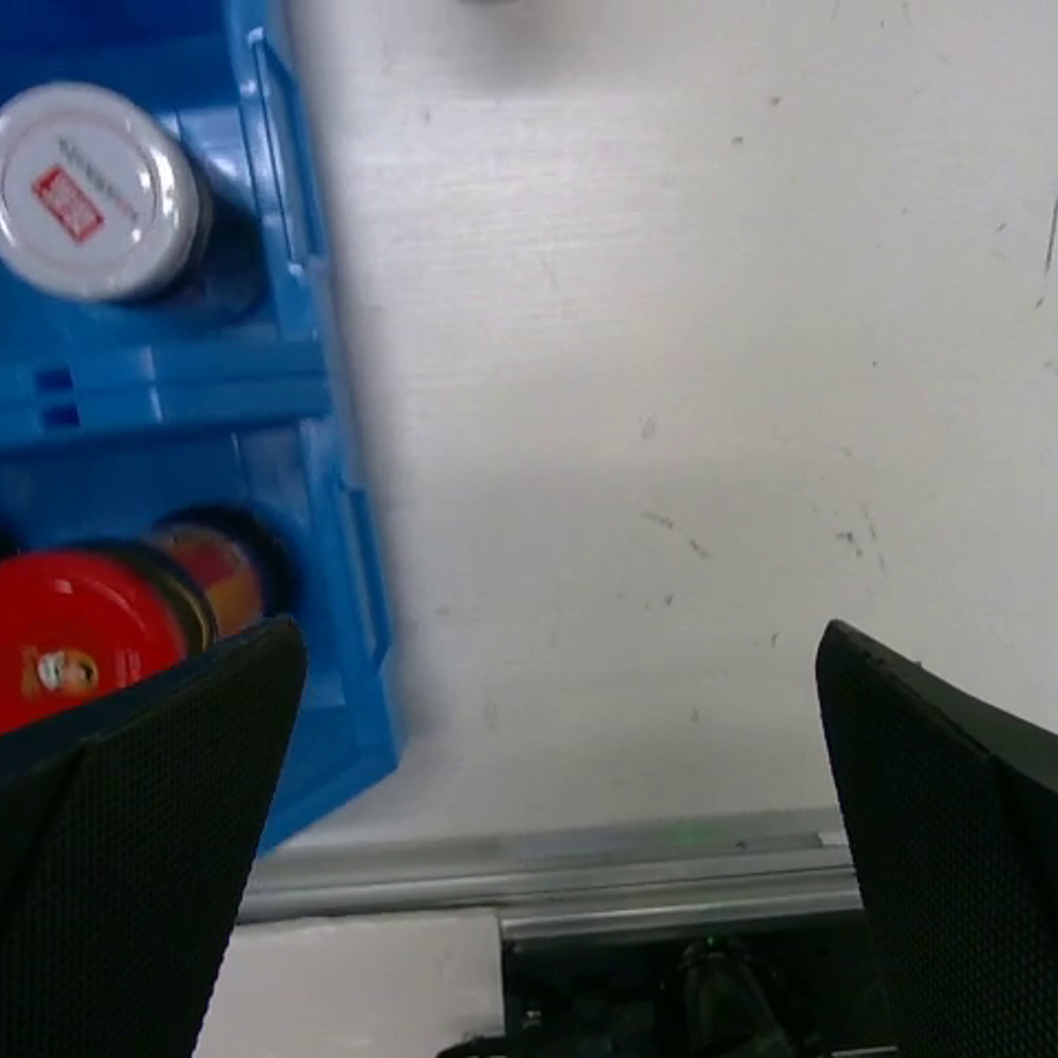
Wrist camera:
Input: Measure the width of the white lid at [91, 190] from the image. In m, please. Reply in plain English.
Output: The width across the white lid at [91, 190] works out to 0.061 m.
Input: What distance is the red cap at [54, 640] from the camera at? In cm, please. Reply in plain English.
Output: The red cap at [54, 640] appears at a camera distance of 23.3 cm.
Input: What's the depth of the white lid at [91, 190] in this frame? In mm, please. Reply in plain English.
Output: Looking through the camera, the white lid at [91, 190] is about 253 mm away.
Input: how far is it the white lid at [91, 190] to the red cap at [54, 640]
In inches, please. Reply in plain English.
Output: The 3D distance between the white lid at [91, 190] and the red cap at [54, 640] comes to 5.2 in.
